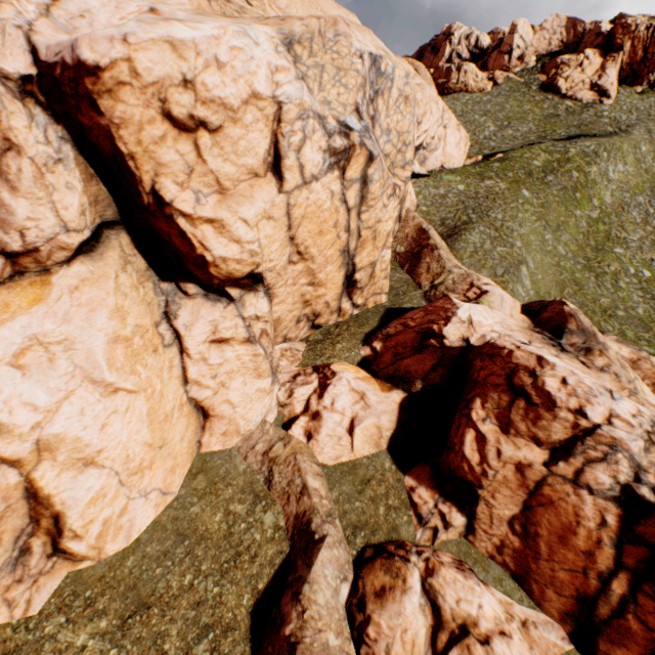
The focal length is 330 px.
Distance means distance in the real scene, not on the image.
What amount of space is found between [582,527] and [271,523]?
1194 cm

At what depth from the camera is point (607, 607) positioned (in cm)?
1166

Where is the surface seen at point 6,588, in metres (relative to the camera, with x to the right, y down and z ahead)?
(-10.03, 8.17, 10.23)

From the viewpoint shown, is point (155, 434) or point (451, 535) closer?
point (155, 434)

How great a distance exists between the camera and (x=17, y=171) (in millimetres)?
10656

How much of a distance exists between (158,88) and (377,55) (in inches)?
463

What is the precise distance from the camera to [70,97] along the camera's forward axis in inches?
416

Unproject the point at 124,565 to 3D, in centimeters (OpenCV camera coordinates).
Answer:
(-718, 841, 1158)

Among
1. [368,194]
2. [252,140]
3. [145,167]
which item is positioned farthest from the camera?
[368,194]

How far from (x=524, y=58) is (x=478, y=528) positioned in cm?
9084

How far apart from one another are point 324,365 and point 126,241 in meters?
11.7

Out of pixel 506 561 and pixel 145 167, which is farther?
pixel 506 561

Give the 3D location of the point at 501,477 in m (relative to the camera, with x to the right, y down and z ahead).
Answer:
(7.30, 6.27, 13.70)

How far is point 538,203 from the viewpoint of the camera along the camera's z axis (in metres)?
35.0

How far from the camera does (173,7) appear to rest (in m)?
14.9

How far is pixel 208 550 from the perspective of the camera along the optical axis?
12344 millimetres

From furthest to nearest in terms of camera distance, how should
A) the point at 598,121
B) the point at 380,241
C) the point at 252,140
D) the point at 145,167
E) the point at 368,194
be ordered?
1. the point at 598,121
2. the point at 380,241
3. the point at 368,194
4. the point at 252,140
5. the point at 145,167

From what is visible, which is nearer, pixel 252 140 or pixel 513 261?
pixel 252 140

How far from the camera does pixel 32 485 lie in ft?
34.7

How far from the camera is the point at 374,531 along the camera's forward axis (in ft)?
45.2

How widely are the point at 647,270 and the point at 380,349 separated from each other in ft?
110

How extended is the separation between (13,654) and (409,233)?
104ft

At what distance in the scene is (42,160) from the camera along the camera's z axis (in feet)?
36.3
